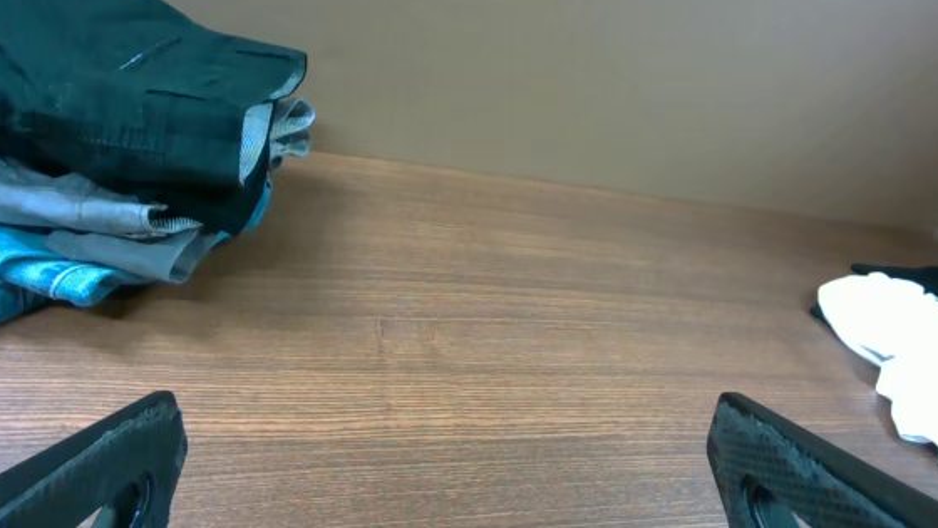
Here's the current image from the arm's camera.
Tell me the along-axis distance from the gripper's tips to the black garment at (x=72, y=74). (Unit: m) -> 0.223 meters.
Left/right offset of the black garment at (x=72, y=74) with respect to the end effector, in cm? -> Left 20.1 centimeters.
